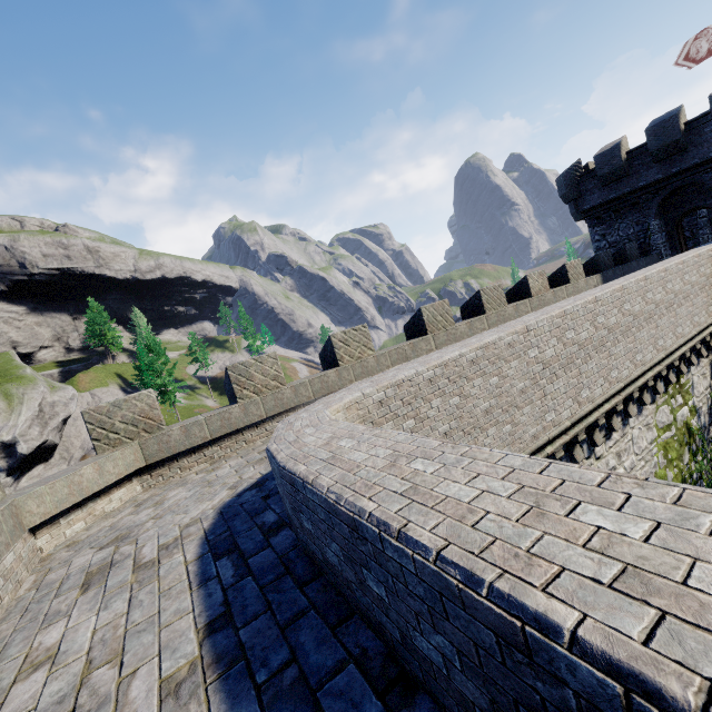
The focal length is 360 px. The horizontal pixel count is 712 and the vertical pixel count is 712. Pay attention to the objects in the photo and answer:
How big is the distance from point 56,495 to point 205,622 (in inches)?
182

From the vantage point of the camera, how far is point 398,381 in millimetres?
6004

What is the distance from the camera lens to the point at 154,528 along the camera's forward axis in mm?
5395

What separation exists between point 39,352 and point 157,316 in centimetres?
2141

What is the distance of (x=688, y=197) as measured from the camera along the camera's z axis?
64.8ft

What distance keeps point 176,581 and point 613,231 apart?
27619mm

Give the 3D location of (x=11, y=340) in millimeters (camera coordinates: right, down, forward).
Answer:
(-58817, -2566, 60812)

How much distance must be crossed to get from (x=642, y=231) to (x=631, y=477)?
2610 cm

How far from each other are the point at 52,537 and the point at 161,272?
8169cm

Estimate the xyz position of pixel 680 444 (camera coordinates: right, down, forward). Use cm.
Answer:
(1105, 301, 1213)

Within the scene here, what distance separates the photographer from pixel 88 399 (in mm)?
54281

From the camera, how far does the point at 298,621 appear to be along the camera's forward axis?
2.73 m

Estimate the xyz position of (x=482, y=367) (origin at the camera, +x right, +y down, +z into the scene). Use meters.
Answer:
(2.49, 0.23, 7.01)

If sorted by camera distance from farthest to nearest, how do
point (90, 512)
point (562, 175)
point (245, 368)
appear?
point (562, 175) > point (245, 368) > point (90, 512)

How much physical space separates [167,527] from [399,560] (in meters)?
4.90

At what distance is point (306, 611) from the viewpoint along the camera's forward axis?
9.20ft

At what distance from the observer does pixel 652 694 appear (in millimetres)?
850

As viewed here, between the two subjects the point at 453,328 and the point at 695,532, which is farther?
the point at 453,328

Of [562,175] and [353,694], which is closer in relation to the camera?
[353,694]

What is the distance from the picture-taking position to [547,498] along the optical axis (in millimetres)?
1647

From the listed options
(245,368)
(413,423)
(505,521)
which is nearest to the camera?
(505,521)

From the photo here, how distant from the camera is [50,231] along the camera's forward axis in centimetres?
6550

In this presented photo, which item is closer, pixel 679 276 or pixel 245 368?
pixel 245 368
